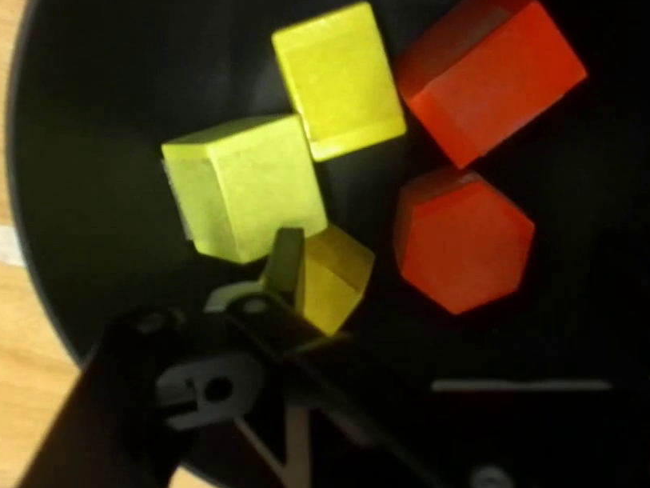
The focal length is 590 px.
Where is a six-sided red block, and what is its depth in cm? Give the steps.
Position in the image: (467, 246)
Endpoints: (419, 290), (498, 190)
Apparent size = sqrt((498 - 419)**2 + (290 - 190)**2) = 127 px
Actual size ~ 3.7 cm
Distance = focal length * actual size / apparent size = 590 * 3.7 / 127 = 17.2 cm
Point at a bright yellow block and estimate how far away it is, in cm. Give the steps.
Position in the image: (340, 81)
Endpoints: (318, 16), (363, 148)
Apparent size = sqrt((363 - 318)**2 + (148 - 16)**2) = 139 px
Actual size ~ 3.8 cm
Distance = focal length * actual size / apparent size = 590 * 3.8 / 139 = 16.1 cm
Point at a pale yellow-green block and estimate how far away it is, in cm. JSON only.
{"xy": [264, 190], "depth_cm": 16.1}
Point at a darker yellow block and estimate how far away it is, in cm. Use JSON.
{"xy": [339, 278], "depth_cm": 16.8}
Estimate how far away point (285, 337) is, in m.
0.105
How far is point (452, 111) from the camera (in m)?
0.151
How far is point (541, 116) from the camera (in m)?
0.181
